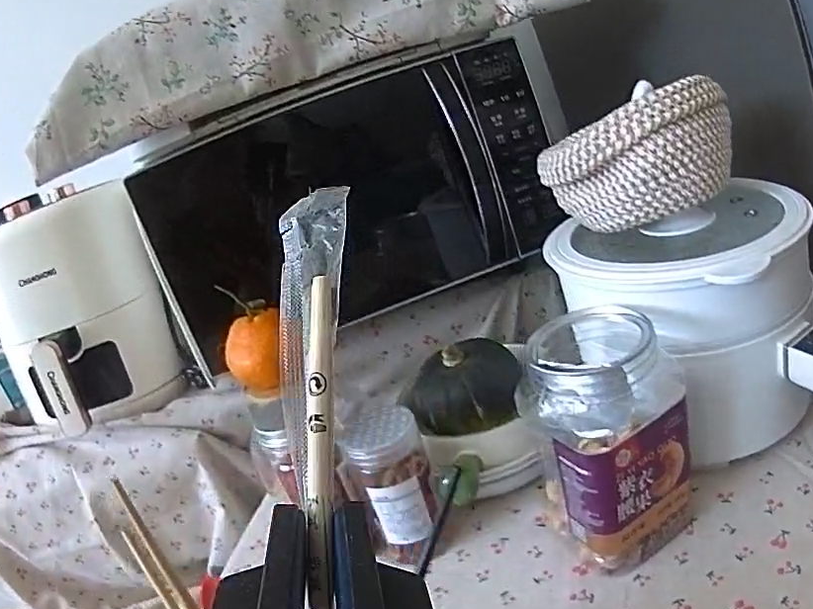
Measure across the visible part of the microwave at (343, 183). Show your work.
Actual size ≈ 25.1 cm
Edges: (307, 87), (392, 308)
Size in pixels = sqrt((392 - 307)^2 + (308 - 87)^2) = 237 px
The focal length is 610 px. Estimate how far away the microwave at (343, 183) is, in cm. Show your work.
Depth = focal length * actual size / size in pixels = 610 * 25.1 / 237 = 64.6 cm
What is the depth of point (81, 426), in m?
0.661
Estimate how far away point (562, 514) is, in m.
0.406
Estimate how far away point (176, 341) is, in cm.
76.0
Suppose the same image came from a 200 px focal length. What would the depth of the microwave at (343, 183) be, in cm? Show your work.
Depth = focal length * actual size / size in pixels = 200 * 25.1 / 237 = 21.2 cm
